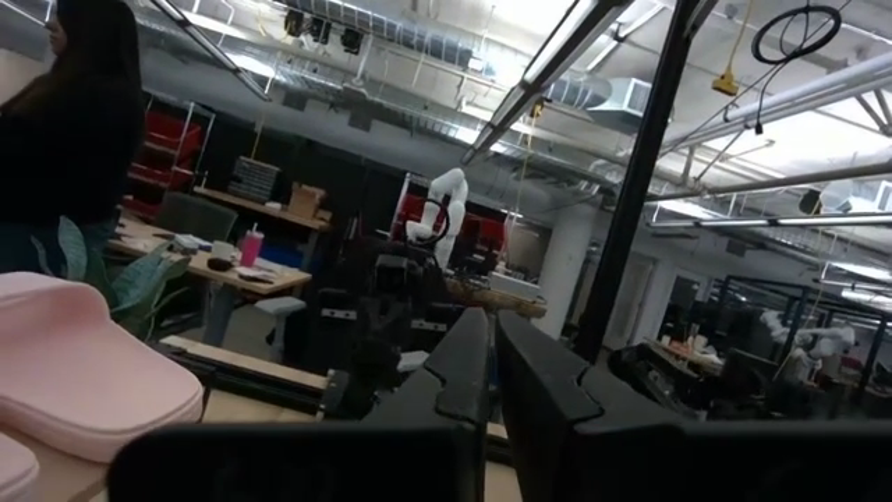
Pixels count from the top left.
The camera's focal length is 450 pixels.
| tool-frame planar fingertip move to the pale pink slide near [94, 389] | 249 mm to the left; 132 mm down |
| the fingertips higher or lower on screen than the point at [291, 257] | lower |
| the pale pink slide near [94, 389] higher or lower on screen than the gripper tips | lower |
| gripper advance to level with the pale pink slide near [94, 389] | 154 mm |
